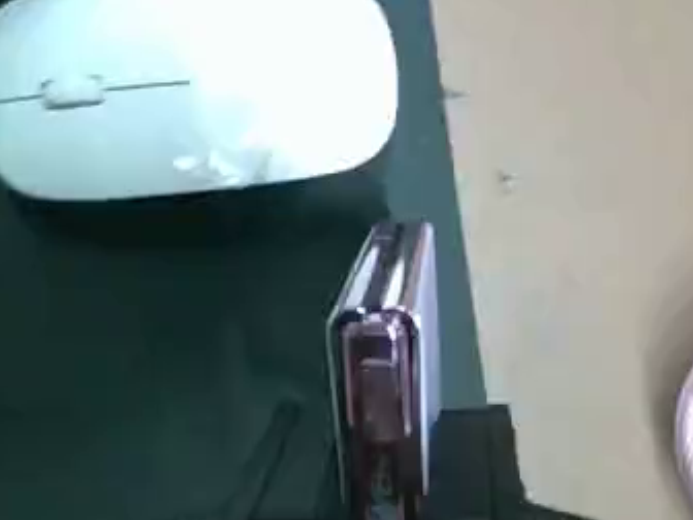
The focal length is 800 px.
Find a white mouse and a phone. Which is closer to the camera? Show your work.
White mouse: at (188, 81), depth ~ 20.9 cm
Phone: at (384, 349), depth ~ 11.6 cm
Compare the depths: 11.6 < 20.9
Answer: phone
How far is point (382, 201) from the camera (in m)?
0.249
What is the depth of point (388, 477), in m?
0.120
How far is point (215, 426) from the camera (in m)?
0.239
